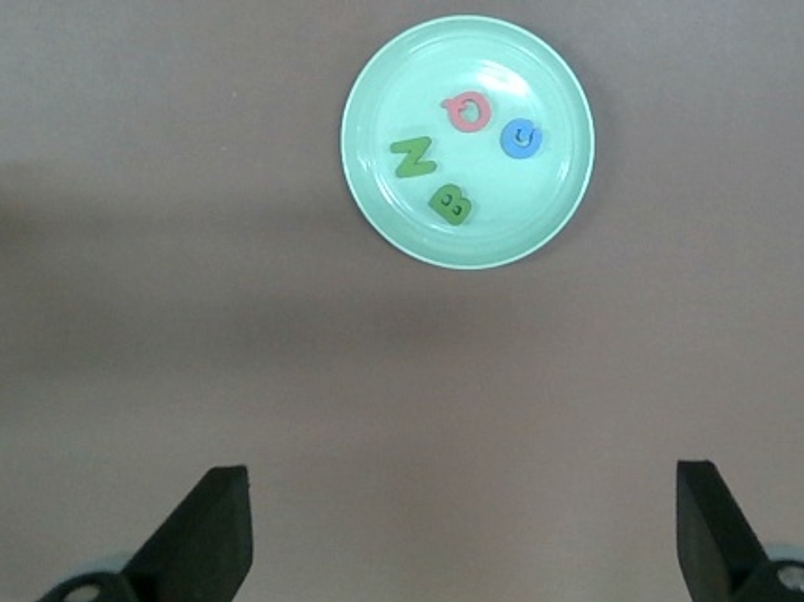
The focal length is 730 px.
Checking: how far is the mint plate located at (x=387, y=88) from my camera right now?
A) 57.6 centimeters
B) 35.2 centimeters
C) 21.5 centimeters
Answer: A) 57.6 centimeters
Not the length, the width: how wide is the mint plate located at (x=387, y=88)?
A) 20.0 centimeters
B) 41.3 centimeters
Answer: A) 20.0 centimeters
